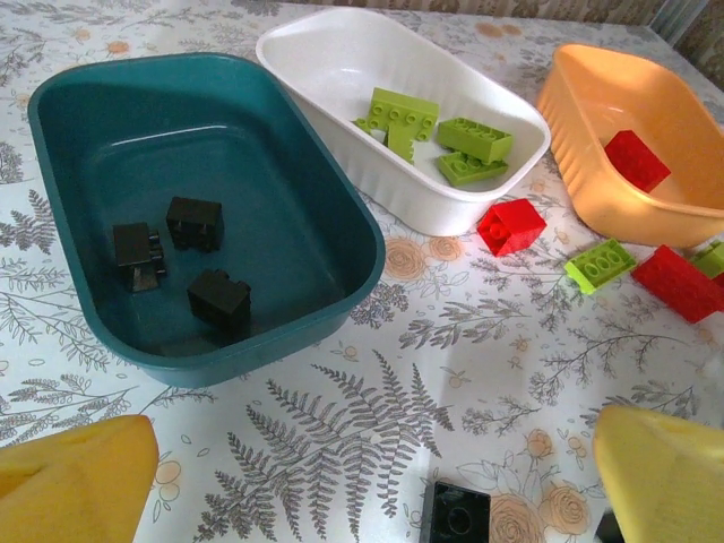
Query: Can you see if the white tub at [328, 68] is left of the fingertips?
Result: yes
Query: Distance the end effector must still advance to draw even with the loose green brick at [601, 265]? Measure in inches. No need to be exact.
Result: 11 in
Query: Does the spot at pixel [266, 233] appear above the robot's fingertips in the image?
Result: yes
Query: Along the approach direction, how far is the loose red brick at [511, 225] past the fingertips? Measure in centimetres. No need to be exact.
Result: 26 cm
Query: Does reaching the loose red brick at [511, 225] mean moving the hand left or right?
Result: right
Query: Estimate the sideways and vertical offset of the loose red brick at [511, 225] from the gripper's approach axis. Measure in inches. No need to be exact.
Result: 4 in to the right, then 2 in down
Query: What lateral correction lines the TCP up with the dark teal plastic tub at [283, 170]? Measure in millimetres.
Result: 70 mm to the left
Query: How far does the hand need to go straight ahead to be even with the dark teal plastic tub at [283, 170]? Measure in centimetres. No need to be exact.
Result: 29 cm
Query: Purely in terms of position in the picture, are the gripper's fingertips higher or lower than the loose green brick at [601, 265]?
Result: lower
